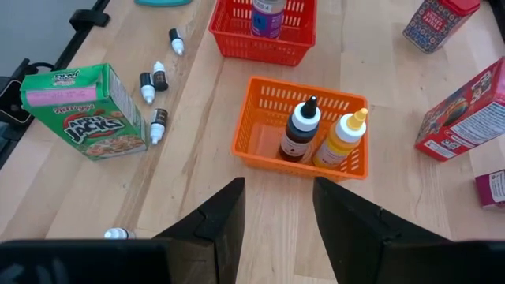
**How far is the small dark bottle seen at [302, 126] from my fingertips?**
0.157m

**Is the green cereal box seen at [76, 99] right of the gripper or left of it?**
left

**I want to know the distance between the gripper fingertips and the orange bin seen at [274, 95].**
0.248m

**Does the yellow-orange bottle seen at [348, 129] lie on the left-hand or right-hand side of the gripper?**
right

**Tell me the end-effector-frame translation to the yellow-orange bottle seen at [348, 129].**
right 0.083m, down 0.020m, forward 0.147m

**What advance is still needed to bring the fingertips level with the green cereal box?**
0.130m

